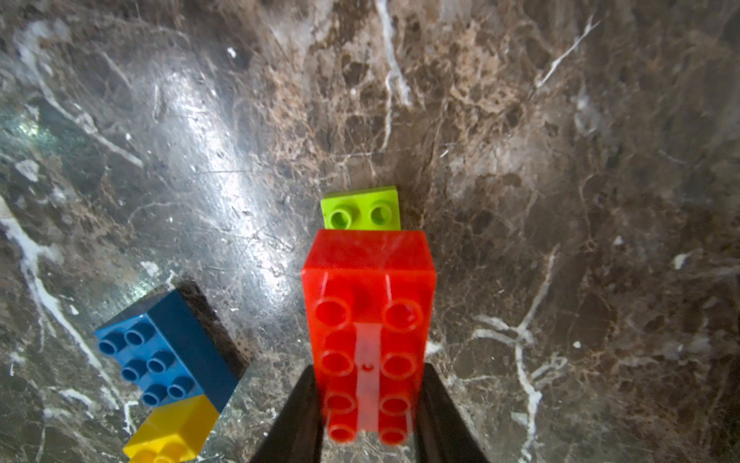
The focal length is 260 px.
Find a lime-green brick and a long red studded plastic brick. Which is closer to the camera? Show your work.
Lime-green brick: at (363, 210), depth ≈ 10.7 cm
Long red studded plastic brick: at (369, 276), depth ≈ 6.2 cm
Compare the depths: 6.2 < 10.7
Answer: long red studded plastic brick
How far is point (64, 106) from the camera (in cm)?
10.7
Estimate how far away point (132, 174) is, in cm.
11.6
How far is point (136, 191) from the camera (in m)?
0.119
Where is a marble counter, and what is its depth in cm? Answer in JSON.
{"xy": [560, 160], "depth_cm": 10.7}
